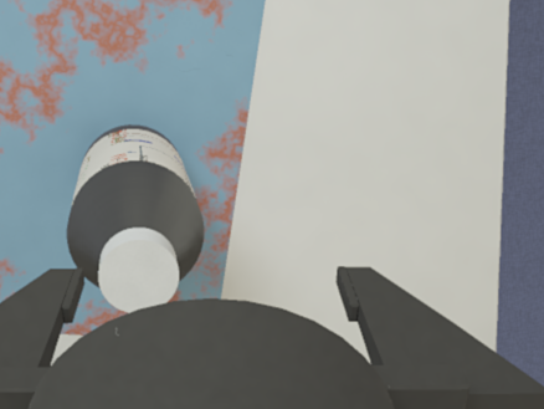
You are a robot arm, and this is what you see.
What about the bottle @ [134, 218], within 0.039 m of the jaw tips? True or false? false
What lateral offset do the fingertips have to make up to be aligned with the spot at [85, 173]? left 0.060 m
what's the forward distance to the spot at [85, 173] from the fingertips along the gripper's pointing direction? 0.142 m
